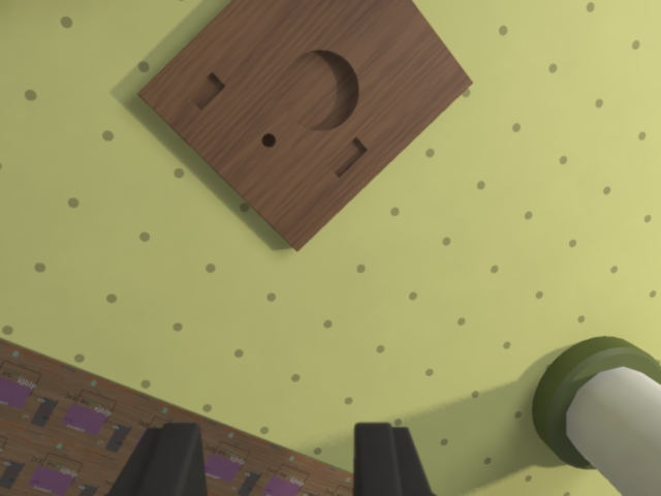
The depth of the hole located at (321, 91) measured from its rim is 7 mm.
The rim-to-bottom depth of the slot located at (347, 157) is 3 mm.
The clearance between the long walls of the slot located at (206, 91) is 9 mm.
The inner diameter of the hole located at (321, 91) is 40 mm.
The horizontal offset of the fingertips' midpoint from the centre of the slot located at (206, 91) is 68 mm.
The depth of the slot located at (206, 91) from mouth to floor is 3 mm.
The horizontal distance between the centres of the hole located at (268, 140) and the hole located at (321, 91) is 36 mm.
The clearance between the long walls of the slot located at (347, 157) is 9 mm.
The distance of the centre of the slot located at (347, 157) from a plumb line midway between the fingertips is 74 mm.
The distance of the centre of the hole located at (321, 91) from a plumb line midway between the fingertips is 85 mm.
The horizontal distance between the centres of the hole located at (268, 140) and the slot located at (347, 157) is 42 mm.
